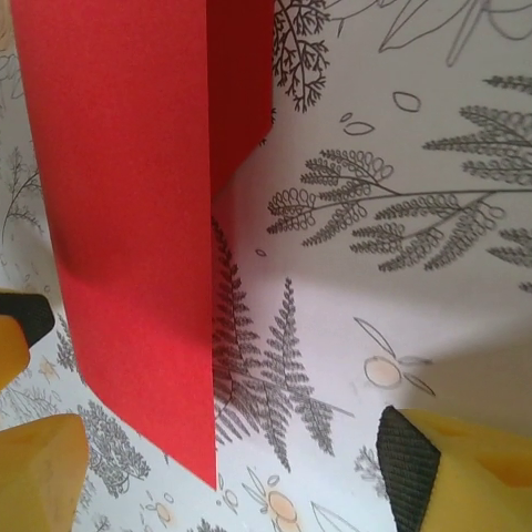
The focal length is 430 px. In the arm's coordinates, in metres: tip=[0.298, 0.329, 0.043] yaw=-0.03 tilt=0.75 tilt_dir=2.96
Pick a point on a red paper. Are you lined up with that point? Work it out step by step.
Red paper: at (132, 139)
Going straight down, the gripper lands at: (308, 373)
Offset right in the image ≈ -0.040 m
Offset up in the image ≈ 0.060 m
Image right, in the arm's axes = (cos(yaw), sin(yaw)) = (cos(-0.03), sin(-0.03)) = (1.000, -0.030)
Image up, in the arm's axes = (-sin(yaw), cos(yaw)) = (0.030, 1.000)
Move = offset right * image right + offset up * image up = -0.040 * (1.000, -0.030) + 0.060 * (0.030, 1.000) = (-0.038, 0.061) m
Target = tip + move = (0.298, 0.329) + (-0.038, 0.061) = (0.260, 0.390) m
Distance to move = sqrt((-0.038)^2 + 0.061^2) = 0.072 m
Lined up (within 0.02 m)? 0.072 >= 0.02, so no
